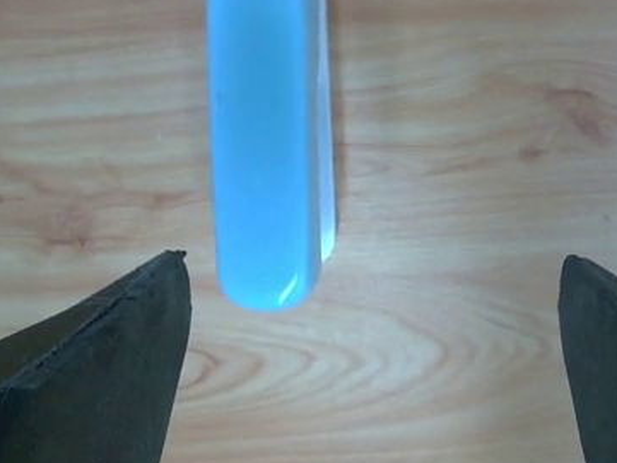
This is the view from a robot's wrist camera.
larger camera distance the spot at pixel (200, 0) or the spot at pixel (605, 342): spot at pixel (200, 0)
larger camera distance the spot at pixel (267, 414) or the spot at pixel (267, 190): spot at pixel (267, 414)
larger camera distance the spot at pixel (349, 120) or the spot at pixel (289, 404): spot at pixel (289, 404)
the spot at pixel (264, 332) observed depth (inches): 10.9
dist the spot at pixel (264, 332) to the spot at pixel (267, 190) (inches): 3.3
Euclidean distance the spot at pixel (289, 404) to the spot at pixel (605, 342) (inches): 7.3
